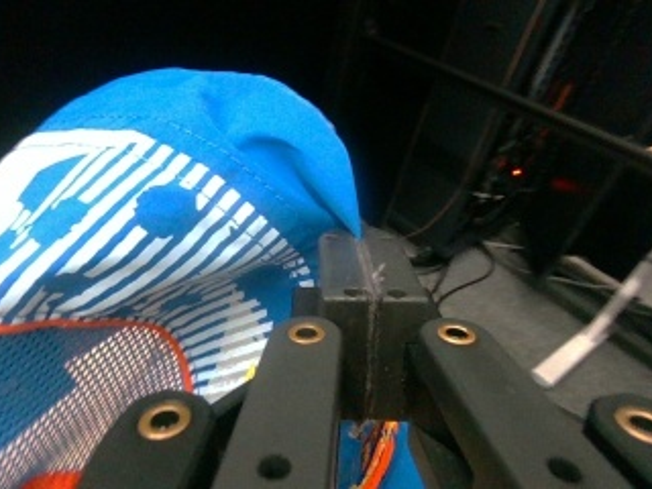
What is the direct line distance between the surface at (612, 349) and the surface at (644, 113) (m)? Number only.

0.8

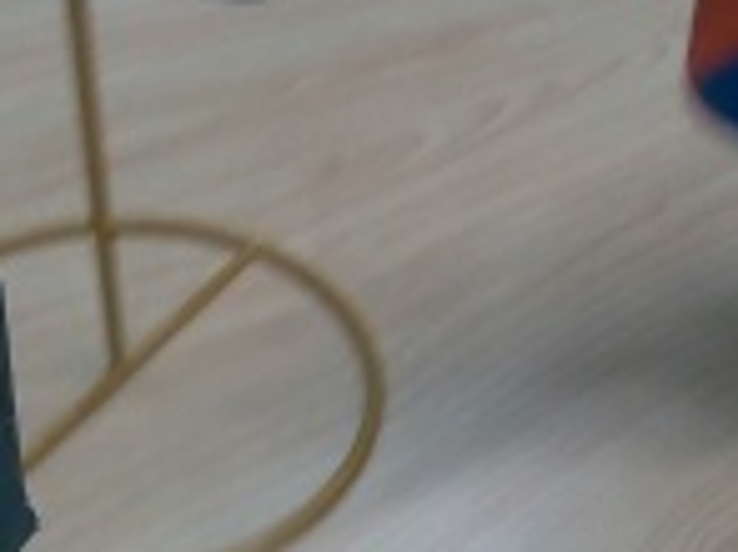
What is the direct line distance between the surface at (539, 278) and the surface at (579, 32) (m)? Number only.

0.2

